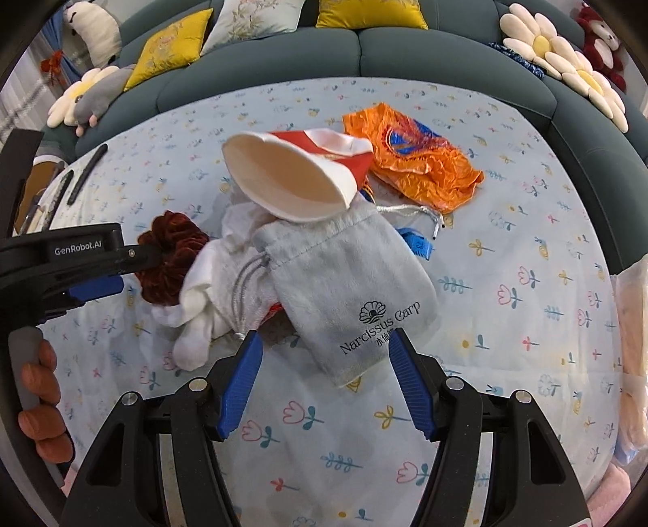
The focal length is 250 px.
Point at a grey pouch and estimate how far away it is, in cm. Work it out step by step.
Pixel: (347, 279)
Opposite edges: (287, 315), (406, 244)
Apparent size = √((406 - 287)² + (315 - 244)²) = 139 px
Actual size ≈ 7.2 cm
Depth = focal length · actual size / apparent size = 250 · 7.2 / 139 = 12.9 cm
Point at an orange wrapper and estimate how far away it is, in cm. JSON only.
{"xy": [415, 159], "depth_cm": 17.3}
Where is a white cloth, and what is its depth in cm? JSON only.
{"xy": [228, 290], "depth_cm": 13.0}
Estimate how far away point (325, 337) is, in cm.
12.5
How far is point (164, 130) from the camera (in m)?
0.290
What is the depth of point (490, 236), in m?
0.165
